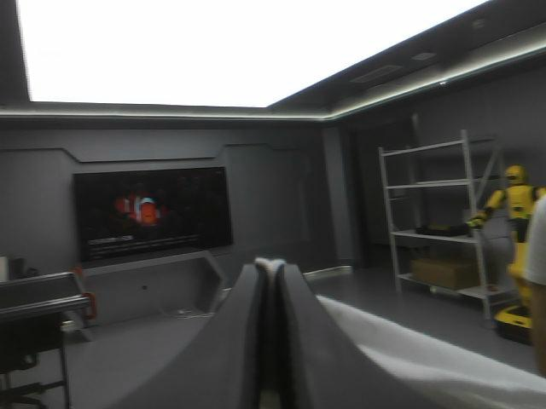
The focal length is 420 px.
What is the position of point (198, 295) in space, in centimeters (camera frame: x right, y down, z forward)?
(-60.5, 95.3, 359.6)

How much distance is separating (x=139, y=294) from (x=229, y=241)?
957mm

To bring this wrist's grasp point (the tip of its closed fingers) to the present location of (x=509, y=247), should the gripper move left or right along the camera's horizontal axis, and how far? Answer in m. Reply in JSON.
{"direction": "right", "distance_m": 1.827}

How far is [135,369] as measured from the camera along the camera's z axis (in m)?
2.672

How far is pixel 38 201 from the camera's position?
11.380ft

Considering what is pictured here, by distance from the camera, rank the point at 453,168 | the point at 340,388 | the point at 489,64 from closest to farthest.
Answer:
the point at 340,388, the point at 489,64, the point at 453,168

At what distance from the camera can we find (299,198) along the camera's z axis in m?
4.519

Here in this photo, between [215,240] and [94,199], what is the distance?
1.115 m

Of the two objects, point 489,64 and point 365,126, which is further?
point 365,126

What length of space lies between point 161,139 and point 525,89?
312.2 cm

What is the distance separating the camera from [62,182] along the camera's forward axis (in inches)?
139.70

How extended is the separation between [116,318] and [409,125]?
327.6 cm

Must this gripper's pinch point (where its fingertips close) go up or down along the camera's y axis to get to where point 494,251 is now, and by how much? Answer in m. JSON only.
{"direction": "down", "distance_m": 0.497}

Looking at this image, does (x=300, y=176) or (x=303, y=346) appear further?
(x=300, y=176)

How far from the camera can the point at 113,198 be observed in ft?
11.904

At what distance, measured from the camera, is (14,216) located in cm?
339.3

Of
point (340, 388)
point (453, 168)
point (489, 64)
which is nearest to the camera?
point (340, 388)

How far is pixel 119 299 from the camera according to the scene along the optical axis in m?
3.341

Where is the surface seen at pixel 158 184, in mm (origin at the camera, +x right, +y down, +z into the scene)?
(-999, 9, 3793)

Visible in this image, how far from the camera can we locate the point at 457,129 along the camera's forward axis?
390.8cm

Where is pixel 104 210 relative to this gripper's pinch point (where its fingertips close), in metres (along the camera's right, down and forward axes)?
(-1.398, 0.194, 3.471)

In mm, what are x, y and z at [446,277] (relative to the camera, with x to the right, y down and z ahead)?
(1457, 775, 3499)

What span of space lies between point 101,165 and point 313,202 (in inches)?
85.26

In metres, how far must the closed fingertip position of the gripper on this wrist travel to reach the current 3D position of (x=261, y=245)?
4.208

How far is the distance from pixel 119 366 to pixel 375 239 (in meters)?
2.934

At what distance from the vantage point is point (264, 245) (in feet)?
14.093

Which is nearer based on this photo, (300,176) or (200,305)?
(200,305)
